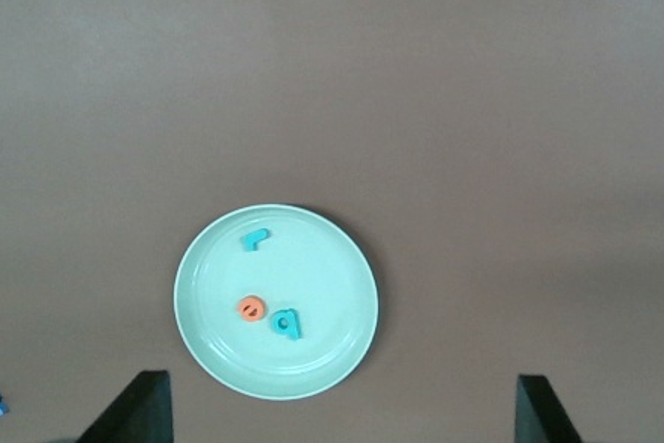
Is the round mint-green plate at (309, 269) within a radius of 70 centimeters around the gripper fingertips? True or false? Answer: true
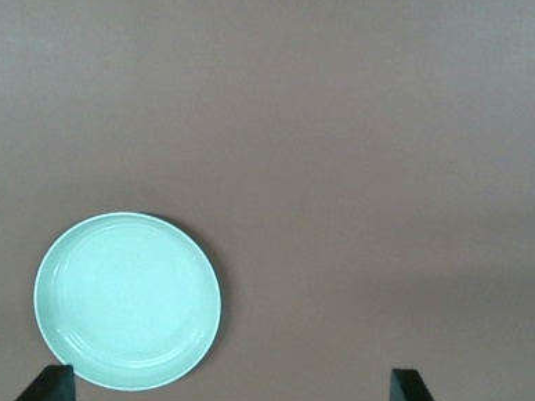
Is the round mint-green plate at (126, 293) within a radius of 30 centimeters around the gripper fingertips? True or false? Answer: false
